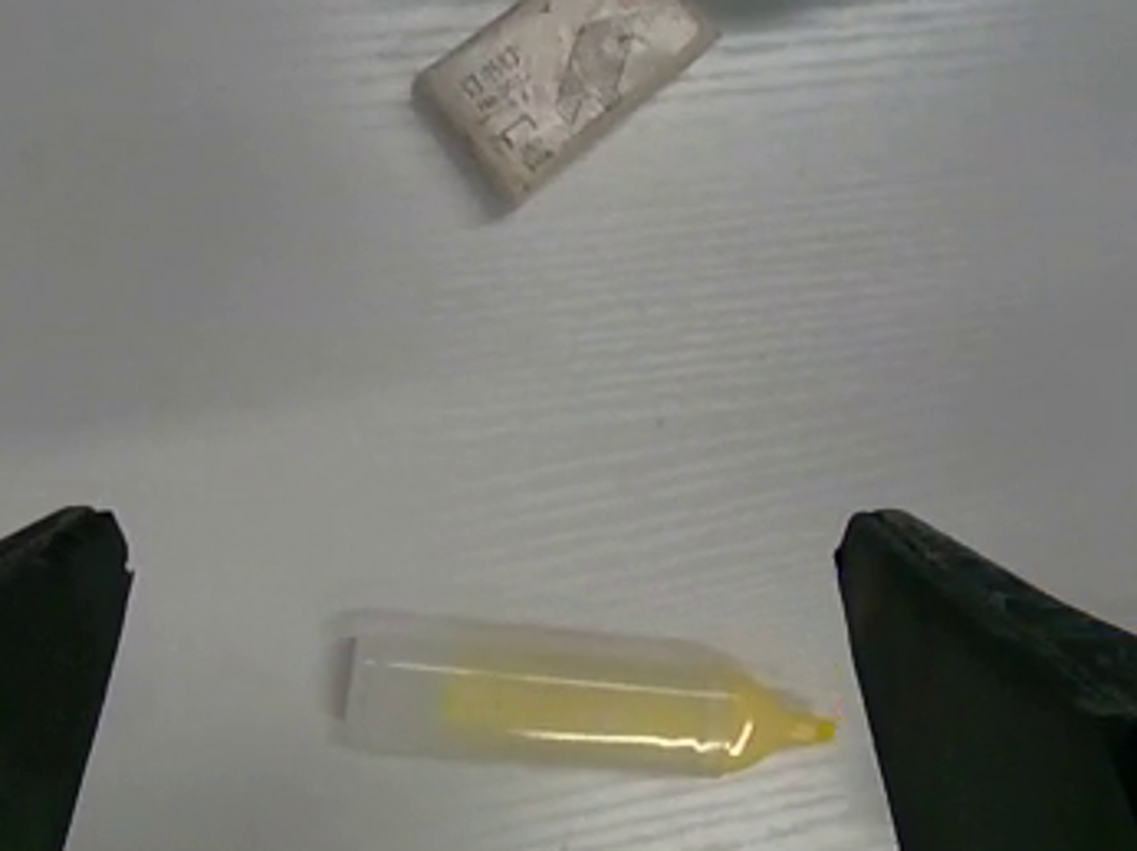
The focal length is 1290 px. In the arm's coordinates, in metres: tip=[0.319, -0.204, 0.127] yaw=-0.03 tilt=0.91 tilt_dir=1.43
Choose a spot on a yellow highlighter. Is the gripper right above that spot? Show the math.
Yellow highlighter: at (448, 688)
Going straight down, the gripper lands at: (416, 480)
Error right in the image ≈ 0.007 m
Error up in the image ≈ -0.043 m
Image right, in the arm's axes = (cos(yaw), sin(yaw)) = (cos(-0.03), sin(-0.03)) = (1.000, -0.030)
Image up, in the arm's axes = (-sin(yaw), cos(yaw)) = (0.030, 1.000)
Move = error right × image right + error up × image up = 0.007 × (1.000, -0.030) + (-0.043) × (0.030, 1.000) = (0.006, -0.043) m
New position = tip + move = (0.319, -0.204) + (0.006, -0.043) = (0.325, -0.247) m
Length of the move = √(0.006² + (-0.043)²) = 0.043 m
Lined up (within 0.02 m)? 0.043 ≥ 0.02, so no
